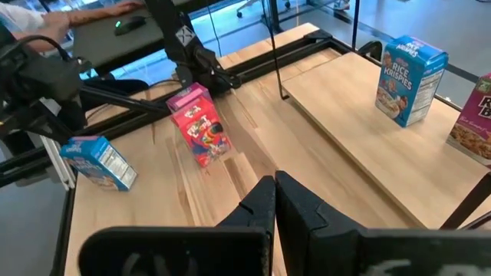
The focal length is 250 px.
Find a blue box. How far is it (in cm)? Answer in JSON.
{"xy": [415, 61], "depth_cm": 34.0}
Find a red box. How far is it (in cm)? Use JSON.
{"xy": [196, 119], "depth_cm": 44.4}
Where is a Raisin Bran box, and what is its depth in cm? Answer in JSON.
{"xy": [469, 137], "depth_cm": 34.1}
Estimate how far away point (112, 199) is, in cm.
50.3
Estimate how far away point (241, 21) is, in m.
3.16
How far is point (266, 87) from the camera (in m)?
0.66
